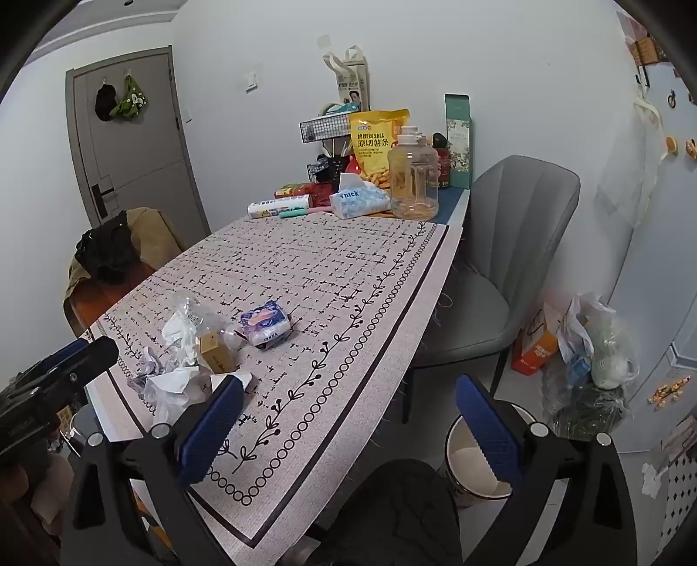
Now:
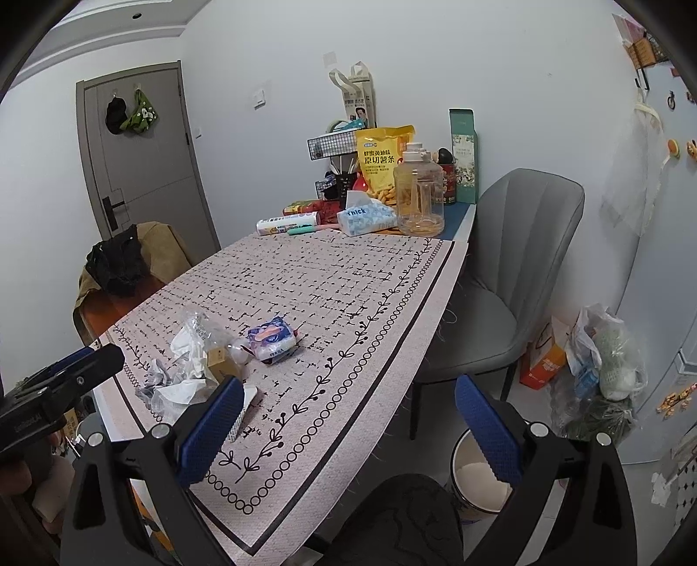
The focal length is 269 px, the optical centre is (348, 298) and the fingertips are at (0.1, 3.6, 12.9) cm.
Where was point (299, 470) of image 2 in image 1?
[297, 458]
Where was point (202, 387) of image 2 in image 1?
[195, 375]
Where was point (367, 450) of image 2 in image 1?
[366, 436]
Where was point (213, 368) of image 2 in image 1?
[206, 355]
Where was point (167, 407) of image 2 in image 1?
[160, 396]
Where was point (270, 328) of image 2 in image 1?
[264, 313]
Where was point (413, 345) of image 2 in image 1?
[409, 329]
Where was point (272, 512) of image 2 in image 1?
[271, 502]
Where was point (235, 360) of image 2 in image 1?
[229, 346]
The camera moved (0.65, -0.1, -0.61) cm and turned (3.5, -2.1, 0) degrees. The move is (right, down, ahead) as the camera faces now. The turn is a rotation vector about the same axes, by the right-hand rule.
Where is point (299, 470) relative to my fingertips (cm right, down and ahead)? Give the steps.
Match in image 1: (297, 458)
Lens distortion: too large to triangulate
Depth by eye ~ 20.9 cm
Right of the camera ~ -4.5 cm
Down from the camera ~ 16.0 cm
From the fingertips = (right, down, depth) - fingertips = (-4.5, 16.0, 20.9) - (0.1, 3.6, 12.9) = (-4.6, 12.4, 8.0) cm
Between the fingers? no
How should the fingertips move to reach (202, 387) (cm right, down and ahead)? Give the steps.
Match in image 1: (195, 375)
Lens distortion: too large to triangulate
Depth by eye ~ 25.1 cm
Right of the camera ~ -16.0 cm
Down from the camera ~ 9.7 cm
From the fingertips = (right, down, depth) - fingertips = (-16.0, 9.7, 25.1) - (0.1, 3.6, 12.9) = (-16.1, 6.1, 12.2) cm
Between the fingers? no
